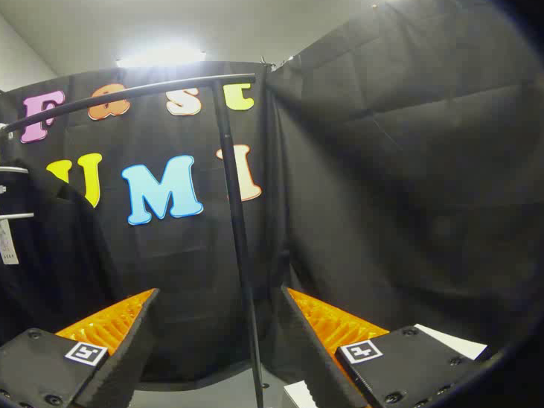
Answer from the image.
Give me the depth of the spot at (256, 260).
About 116.7 cm
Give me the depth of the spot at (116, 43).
About 157.9 cm
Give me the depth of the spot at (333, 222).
About 99.4 cm
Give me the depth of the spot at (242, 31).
About 185.5 cm
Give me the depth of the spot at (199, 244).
About 110.6 cm
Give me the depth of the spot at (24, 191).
About 23.6 cm
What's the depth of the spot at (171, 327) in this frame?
About 99.4 cm
